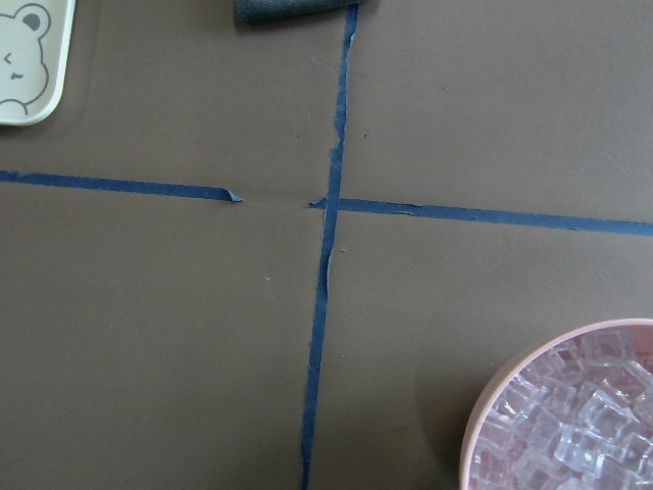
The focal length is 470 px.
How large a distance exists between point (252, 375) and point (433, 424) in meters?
0.146

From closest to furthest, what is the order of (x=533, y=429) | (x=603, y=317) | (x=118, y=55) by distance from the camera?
(x=533, y=429), (x=603, y=317), (x=118, y=55)

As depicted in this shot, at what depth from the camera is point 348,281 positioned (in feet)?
1.238

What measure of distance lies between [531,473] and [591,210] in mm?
202

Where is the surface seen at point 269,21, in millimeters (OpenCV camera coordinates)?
(-49, -187, 397)

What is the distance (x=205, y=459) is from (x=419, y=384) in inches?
7.04

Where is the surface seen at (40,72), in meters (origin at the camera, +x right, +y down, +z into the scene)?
(-0.245, -0.146, 0.401)

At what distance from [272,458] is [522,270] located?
0.806 ft

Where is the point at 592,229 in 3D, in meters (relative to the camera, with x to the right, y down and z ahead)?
(0.208, -0.011, 0.371)

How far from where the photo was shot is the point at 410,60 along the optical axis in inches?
15.29

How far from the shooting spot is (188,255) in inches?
15.17

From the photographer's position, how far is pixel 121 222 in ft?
1.280

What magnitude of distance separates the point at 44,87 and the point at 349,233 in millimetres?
288

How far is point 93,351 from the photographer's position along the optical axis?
383 millimetres

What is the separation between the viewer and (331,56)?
1.287 feet

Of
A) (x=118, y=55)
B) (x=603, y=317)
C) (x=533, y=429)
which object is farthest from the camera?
(x=118, y=55)

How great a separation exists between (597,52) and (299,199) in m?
0.269

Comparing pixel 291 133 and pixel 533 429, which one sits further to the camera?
pixel 291 133

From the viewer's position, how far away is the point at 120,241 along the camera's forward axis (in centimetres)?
38.9

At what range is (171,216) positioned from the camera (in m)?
0.388

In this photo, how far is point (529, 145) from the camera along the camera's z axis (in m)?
0.378
